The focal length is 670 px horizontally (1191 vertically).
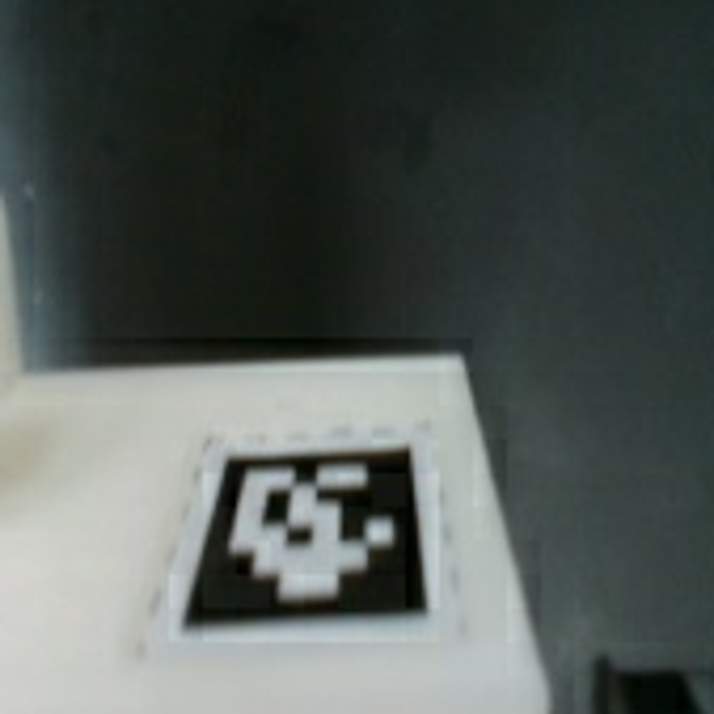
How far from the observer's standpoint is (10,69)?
0.425 ft

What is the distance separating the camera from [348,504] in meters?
0.065

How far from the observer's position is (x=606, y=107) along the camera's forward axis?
0.129m

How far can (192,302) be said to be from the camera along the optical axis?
137 mm

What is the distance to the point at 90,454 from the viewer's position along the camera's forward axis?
0.073 meters

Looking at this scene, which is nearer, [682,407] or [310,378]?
[310,378]

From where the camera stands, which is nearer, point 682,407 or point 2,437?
point 2,437

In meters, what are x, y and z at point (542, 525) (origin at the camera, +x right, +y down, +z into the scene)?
(0.041, 0.021, 0.146)

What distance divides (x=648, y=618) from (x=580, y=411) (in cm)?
3.4

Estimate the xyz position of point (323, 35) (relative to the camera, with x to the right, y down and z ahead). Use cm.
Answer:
(-0.6, -3.4, 12.7)

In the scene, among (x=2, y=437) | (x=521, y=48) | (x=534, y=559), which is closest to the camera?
(x=2, y=437)

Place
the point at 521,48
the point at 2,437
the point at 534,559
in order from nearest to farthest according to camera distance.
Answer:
the point at 2,437
the point at 521,48
the point at 534,559

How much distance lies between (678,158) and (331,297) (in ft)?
0.231

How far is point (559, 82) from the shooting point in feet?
0.420

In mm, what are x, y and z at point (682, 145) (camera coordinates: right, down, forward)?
(64, -23, 130)

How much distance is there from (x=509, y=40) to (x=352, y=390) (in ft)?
0.214

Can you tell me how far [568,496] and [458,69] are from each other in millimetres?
58

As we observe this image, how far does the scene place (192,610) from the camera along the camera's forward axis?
2.16 inches

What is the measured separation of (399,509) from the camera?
0.064m

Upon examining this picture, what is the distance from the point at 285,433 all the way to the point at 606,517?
95 millimetres

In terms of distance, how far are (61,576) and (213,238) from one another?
80 mm

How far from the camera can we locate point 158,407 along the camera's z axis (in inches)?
3.14
